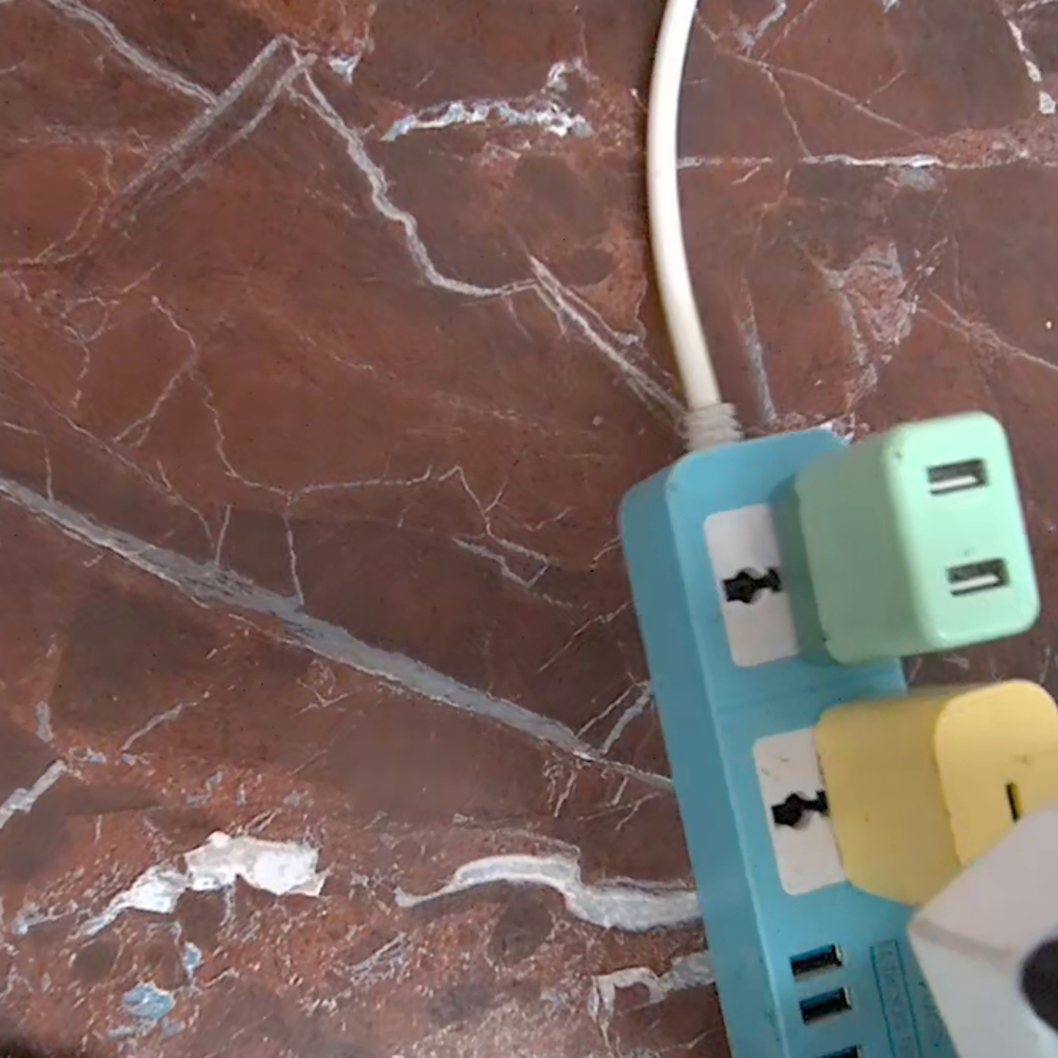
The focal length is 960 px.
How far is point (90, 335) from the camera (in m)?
0.228
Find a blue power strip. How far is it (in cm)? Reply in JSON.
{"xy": [838, 1044], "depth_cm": 21.6}
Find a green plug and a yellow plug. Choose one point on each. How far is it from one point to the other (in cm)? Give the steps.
Green plug: pixel (905, 544), depth ≈ 18.1 cm
Yellow plug: pixel (944, 764), depth ≈ 18.0 cm
Difference in the image plane ≈ 3.9 cm
Depth difference = 18.1 - 18.0 = 0.1 cm
Total distance = sqrt(difference in the image plane^2 + depth difference^2) = sqrt(3.9^2 + 0.1^2) = 3.9 cm
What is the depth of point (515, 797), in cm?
23.8
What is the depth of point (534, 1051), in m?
0.234
